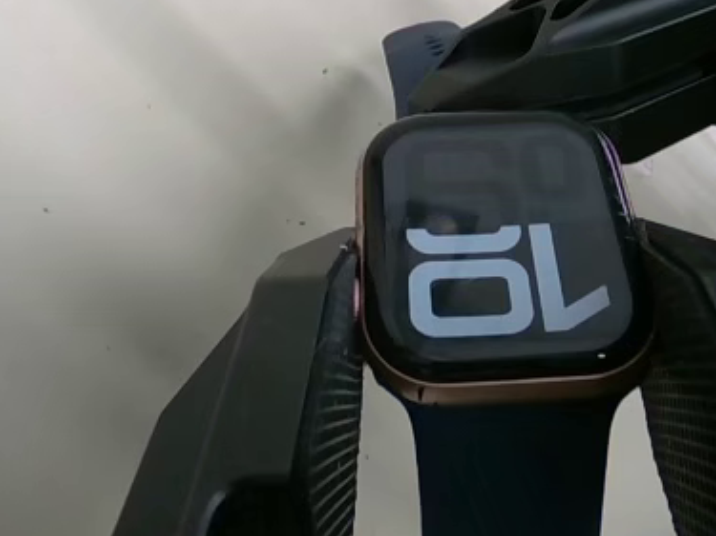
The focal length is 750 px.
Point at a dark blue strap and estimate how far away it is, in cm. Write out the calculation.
Location: (497, 519)
Endpoints: (423, 524), (600, 520)
Apparent span = √((600 − 423)² + (524 − 520)²) = 177 px
Physical span ≈ 2.1 cm
Depth = focal length × physical span ÷ apparent span = 750 × 2.1 ÷ 177 = 8.9 cm
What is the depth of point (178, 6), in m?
0.198
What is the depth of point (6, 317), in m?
0.138
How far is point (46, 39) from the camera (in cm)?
17.0
